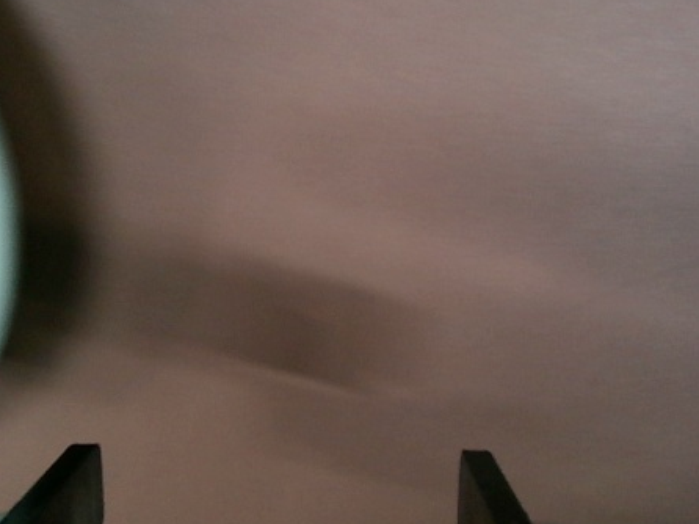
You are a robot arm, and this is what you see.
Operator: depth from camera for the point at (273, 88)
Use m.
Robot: 0.170 metres
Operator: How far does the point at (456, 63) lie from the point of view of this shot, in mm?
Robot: 167 millimetres
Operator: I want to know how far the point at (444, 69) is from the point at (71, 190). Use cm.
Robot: 11.7 centimetres
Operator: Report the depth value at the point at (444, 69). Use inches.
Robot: 6.6 inches
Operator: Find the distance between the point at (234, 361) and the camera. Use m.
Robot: 0.203 metres
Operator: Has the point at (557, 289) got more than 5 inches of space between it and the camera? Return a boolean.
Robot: True
